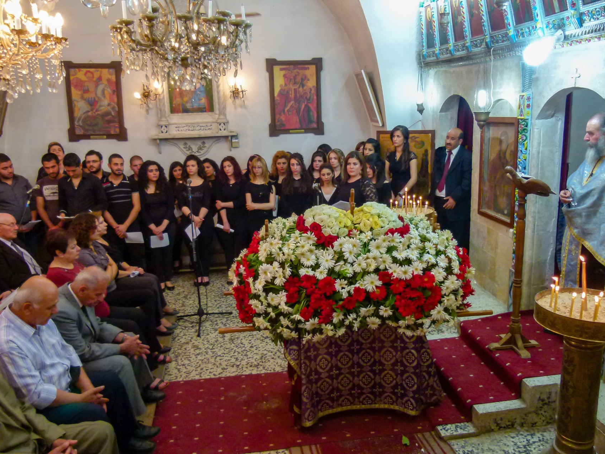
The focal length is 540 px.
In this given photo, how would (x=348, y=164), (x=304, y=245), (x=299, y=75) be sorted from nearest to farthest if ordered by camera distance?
(x=304, y=245) < (x=348, y=164) < (x=299, y=75)

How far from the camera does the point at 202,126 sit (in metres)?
9.18

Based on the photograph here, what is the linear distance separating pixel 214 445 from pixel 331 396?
0.90m

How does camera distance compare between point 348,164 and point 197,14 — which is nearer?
point 197,14

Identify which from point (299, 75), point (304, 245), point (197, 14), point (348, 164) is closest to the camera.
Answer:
point (304, 245)

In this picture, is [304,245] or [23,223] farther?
[23,223]

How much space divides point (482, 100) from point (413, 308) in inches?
137

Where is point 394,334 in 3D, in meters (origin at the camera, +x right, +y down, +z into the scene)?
(0.66, 0.77, 3.84)

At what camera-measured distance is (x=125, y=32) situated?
4.58 m

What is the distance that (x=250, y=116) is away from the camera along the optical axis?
9.36 meters

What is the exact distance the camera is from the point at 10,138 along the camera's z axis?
883 cm

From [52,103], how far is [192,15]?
5.52 m

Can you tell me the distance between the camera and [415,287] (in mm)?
3421

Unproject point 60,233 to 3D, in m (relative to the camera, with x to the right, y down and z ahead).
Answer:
(-1.92, 0.05, 4.31)

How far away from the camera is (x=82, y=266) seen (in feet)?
15.0

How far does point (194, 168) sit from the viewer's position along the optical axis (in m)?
7.44

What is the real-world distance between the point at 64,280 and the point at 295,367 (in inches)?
76.3

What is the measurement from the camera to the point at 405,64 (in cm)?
825

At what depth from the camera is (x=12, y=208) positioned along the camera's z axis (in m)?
7.19

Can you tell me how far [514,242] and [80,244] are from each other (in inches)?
169

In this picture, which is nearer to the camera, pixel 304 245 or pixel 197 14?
pixel 304 245

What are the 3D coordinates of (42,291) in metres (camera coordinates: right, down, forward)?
(-1.51, 0.38, 3.17)

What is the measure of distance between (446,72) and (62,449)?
21.3 feet
